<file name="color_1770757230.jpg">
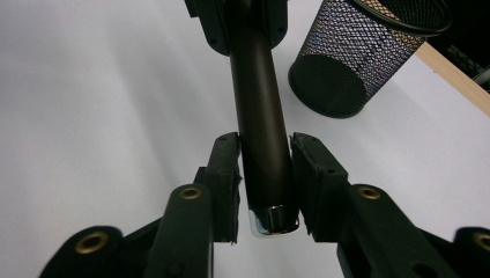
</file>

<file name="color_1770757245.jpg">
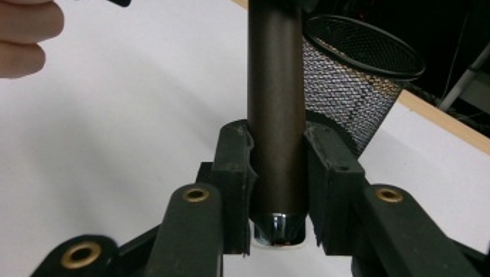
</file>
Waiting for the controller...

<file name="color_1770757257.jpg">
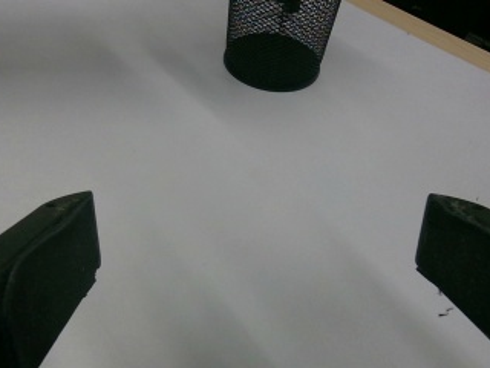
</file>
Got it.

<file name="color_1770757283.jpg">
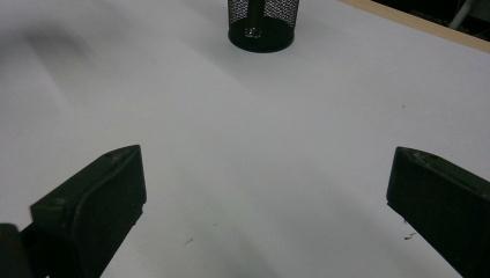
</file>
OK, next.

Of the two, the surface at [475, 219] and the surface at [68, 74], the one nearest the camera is the surface at [475, 219].
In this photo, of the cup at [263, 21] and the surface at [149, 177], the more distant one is the cup at [263, 21].
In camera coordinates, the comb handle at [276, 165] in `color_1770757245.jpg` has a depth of 9.0 centimeters.
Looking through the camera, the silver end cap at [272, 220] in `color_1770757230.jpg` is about 8.5 centimeters away.
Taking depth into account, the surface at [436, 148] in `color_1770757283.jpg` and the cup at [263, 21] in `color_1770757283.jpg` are 20.0 centimeters apart.
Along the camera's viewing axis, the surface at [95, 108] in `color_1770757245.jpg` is 24.1 centimeters out.
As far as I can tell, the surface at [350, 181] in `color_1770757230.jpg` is 20.0 centimeters from the camera.
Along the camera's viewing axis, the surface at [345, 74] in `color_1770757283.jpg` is 26.5 centimeters out.
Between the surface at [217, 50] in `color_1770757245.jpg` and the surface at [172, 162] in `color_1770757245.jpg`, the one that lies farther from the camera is the surface at [217, 50] in `color_1770757245.jpg`.
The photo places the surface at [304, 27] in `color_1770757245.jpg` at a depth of 20.3 centimeters.
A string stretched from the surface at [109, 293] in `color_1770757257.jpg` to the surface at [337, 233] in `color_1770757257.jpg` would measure 12.2 centimeters.
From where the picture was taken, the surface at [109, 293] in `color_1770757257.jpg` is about 15.1 centimeters away.
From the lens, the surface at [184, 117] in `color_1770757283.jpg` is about 22.3 centimeters away.
